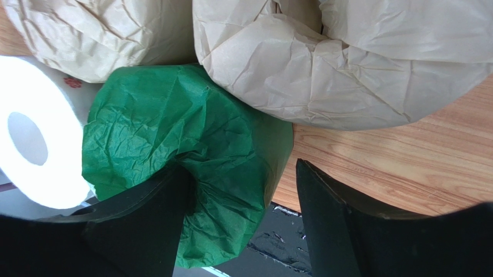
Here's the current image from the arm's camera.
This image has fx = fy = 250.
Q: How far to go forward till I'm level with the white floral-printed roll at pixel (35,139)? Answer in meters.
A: 0.019
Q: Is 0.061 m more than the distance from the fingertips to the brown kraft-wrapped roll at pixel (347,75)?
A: No.
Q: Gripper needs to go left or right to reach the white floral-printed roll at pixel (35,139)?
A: left
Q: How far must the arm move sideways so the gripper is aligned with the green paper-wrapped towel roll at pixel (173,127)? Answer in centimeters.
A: left by 2.9
